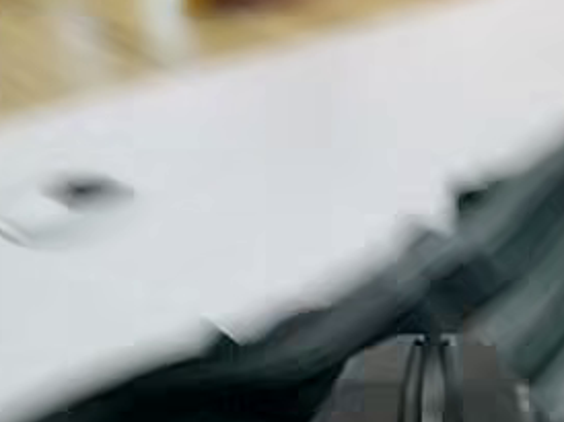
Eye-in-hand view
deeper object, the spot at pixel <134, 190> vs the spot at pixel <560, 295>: spot at pixel <134, 190>
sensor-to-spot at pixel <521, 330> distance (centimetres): 19.2
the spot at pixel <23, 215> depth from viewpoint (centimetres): 30.0
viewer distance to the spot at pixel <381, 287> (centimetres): 22.0
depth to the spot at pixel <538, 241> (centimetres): 22.9
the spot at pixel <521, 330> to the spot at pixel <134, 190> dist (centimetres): 19.2
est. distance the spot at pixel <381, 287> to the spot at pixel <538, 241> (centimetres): 6.6
